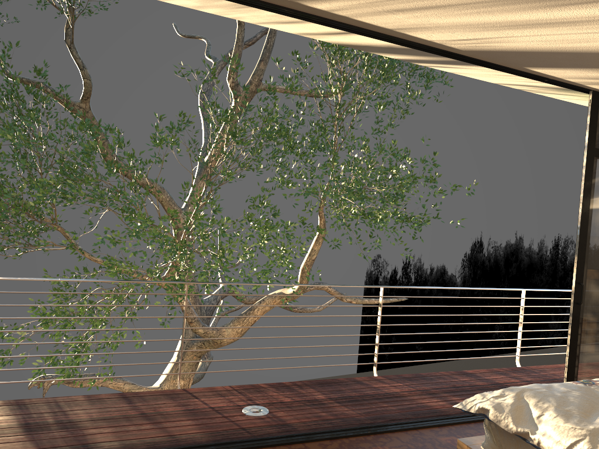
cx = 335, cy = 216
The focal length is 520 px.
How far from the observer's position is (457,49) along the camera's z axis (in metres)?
3.27

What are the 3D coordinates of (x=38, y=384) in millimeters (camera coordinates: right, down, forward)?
(-5900, 3337, 10251)

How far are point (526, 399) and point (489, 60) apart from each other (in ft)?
7.11

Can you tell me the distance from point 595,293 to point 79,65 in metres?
9.02

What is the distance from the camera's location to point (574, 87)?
3.97 m

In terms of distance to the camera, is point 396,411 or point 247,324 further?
point 247,324

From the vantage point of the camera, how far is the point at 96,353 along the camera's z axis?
3.53 meters

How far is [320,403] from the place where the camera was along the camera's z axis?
3.68 meters

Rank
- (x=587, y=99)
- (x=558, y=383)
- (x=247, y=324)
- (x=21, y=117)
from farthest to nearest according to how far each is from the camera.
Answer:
1. (x=247, y=324)
2. (x=21, y=117)
3. (x=587, y=99)
4. (x=558, y=383)

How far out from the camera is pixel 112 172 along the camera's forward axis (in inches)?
274

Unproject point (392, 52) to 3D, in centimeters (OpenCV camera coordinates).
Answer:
(42, -121, 380)

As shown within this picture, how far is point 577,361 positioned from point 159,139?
551cm

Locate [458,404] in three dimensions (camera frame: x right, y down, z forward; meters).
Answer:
(0.63, 0.97, 2.65)

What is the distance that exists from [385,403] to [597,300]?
6.16 feet

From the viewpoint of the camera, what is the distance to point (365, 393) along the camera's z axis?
156 inches

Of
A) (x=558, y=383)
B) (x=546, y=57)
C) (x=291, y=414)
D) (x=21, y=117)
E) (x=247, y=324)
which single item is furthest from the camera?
(x=247, y=324)

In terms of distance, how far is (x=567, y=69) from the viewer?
11.0ft

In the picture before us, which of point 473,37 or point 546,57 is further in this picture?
point 546,57

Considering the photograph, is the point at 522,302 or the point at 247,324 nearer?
the point at 522,302

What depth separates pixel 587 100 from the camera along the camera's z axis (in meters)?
4.63

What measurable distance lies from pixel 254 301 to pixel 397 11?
11.7 meters

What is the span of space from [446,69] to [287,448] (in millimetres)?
3060

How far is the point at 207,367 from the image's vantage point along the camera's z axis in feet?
48.3
